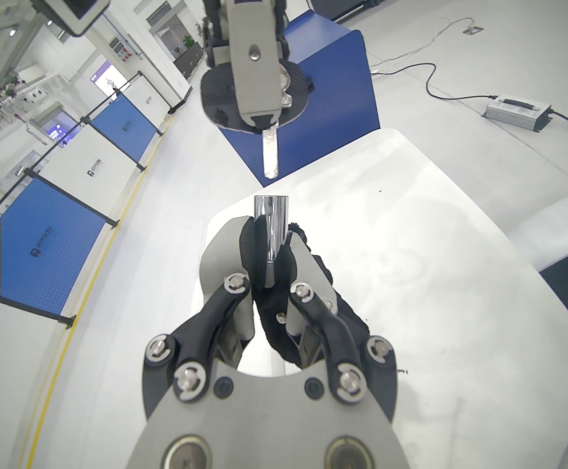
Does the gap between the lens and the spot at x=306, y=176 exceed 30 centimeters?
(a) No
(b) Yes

b

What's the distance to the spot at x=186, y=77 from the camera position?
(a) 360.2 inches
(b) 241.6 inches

b

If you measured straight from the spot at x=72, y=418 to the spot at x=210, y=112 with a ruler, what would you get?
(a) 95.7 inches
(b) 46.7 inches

a

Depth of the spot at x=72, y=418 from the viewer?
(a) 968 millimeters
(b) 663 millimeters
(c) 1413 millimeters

c

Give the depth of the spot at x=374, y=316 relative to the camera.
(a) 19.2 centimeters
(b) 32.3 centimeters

b

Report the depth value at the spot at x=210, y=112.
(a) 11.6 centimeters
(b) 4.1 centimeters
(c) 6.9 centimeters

a

